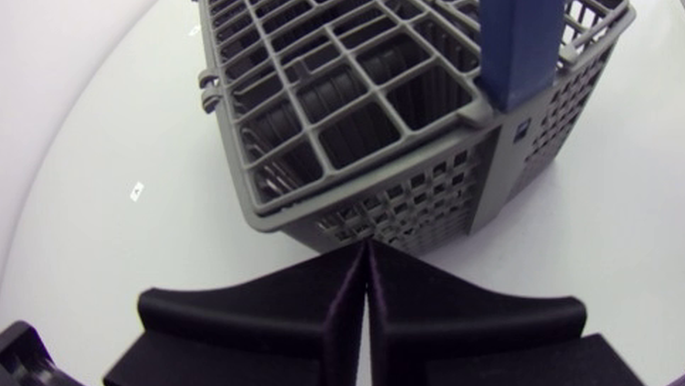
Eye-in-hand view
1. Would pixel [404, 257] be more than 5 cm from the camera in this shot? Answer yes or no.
Yes
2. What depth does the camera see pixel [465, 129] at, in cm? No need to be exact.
8
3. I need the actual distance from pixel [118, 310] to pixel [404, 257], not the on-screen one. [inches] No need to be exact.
11
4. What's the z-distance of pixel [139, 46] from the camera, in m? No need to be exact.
0.41
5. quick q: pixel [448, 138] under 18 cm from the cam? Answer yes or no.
Yes
